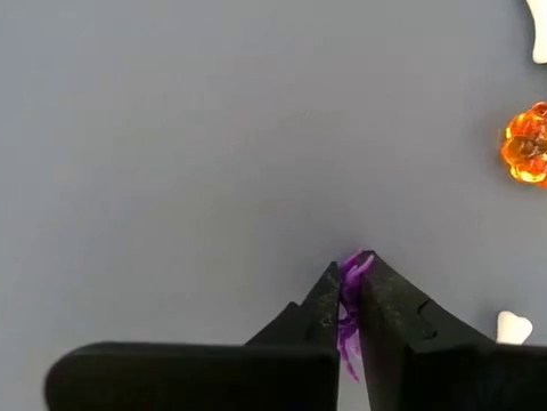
Is the purple trinket at <354, 274> nearer than 5 inches to the camera or not?
=> Yep
Depth estimate for pixel <352, 163>, please.
=> 4.1 inches
Checking: how far is pixel <529, 151> from the purple trinket at <354, 274>?
=> 2.4 inches
How far is pixel <47, 127> from where the picture was taken?
=> 4.2 inches
Pixel <42, 224> — depth?
=> 4.3 inches
Pixel <529, 151> — depth?
=> 3.8 inches
For the log: distance between pixel <72, 178> and pixel <47, 127>?
=> 0.6 inches
